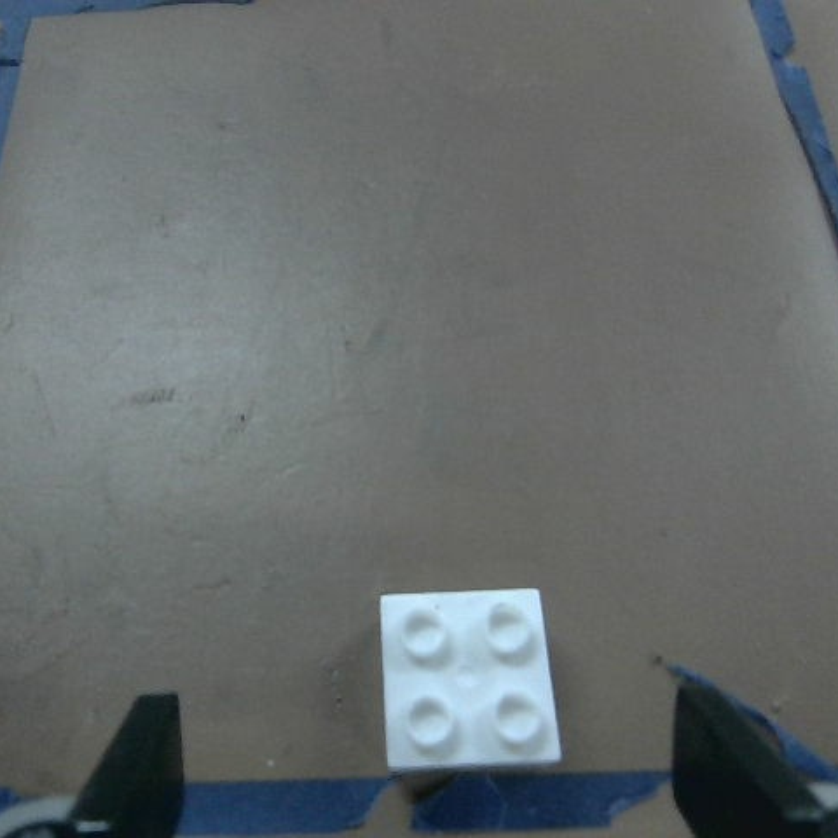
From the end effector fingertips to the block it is 1.7 cm.
